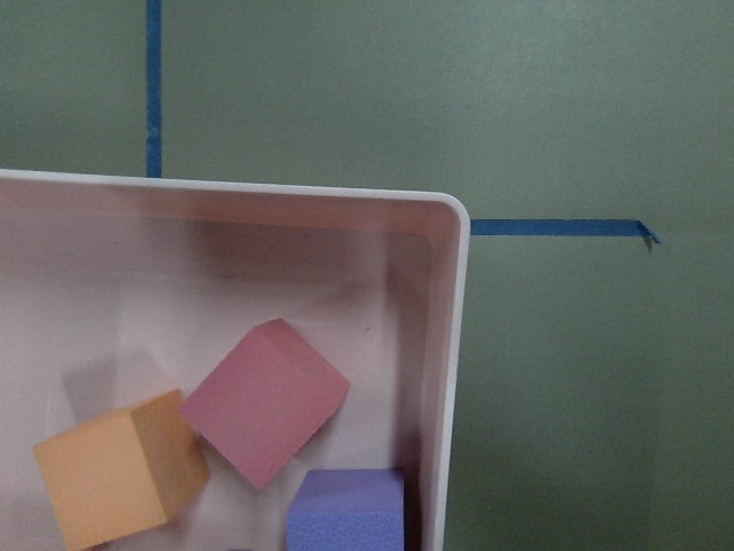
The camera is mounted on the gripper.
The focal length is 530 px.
Q: How far is the surface at 565,74 from where the picture was taken?
A: Roughly 32.8 centimeters from the viewpoint.
Q: What's the length of the vector from the surface at 447,517 to the surface at 470,299?
A: Somewhere around 13.8 centimeters.
Q: In three-dimensional space, how far apart are the surface at 327,462 and the surface at 565,74?
A: It comes to 28.6 centimeters.
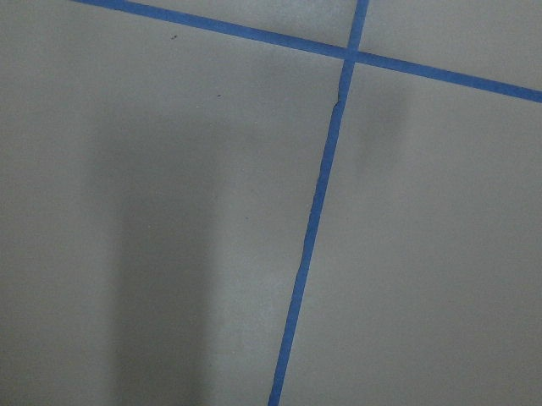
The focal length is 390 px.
Q: How far is the surface at 295,216 from where the picture was taken?
A: Roughly 36.4 centimeters from the viewpoint.
Q: What's the length of the vector from the surface at 74,199 to the surface at 332,204?
A: Somewhere around 23.8 centimeters.
Q: In three-dimensional space, how far apart are the surface at 29,114 and the surface at 295,216?
A: It comes to 25.9 centimeters.
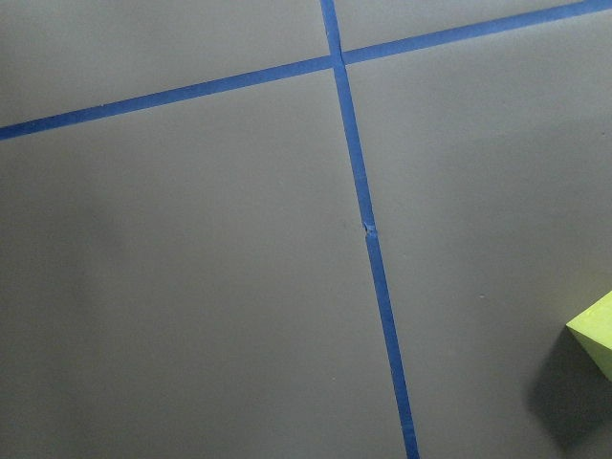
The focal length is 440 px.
Q: How far is the surface at 295,147 from where the picture was taken?
A: Roughly 34.8 centimeters from the viewpoint.
Q: What's the length of the vector from the surface at 604,409 to the surface at 594,202?
A: Somewhere around 16.7 centimeters.
Q: In three-dimensional space, how far apart are the surface at 230,394 and the surface at 521,86?
A: It comes to 33.3 centimeters.
